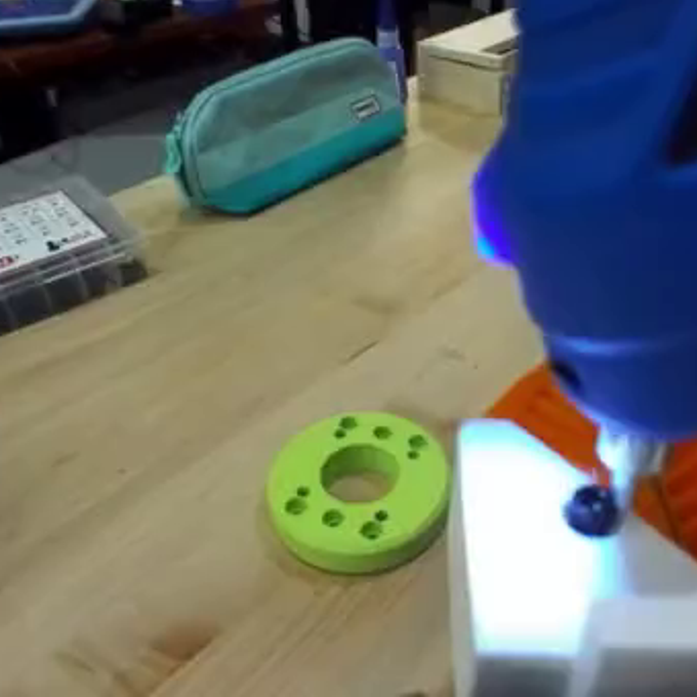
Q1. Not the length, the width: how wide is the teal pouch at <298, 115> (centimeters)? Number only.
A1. 10.0

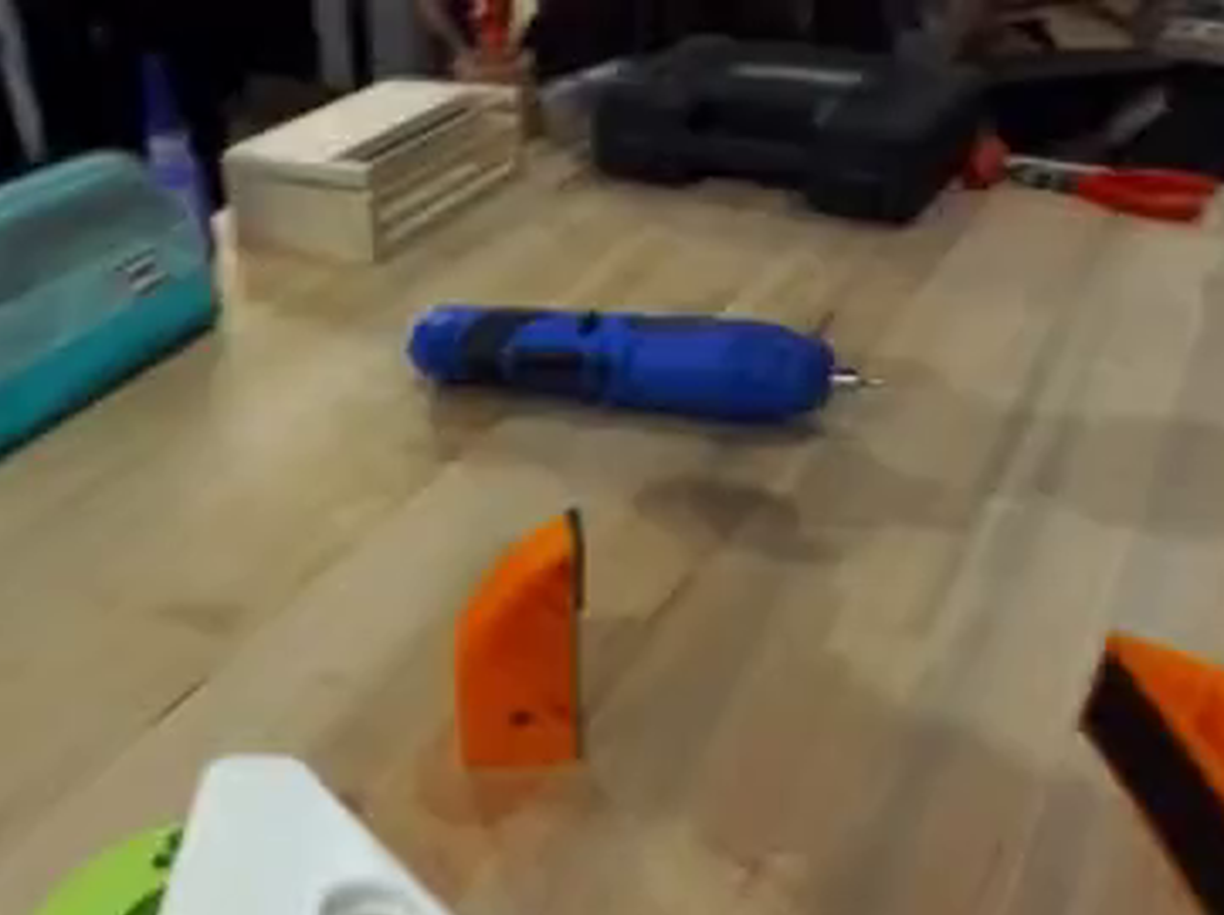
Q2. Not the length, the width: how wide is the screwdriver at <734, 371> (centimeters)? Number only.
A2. 4.3

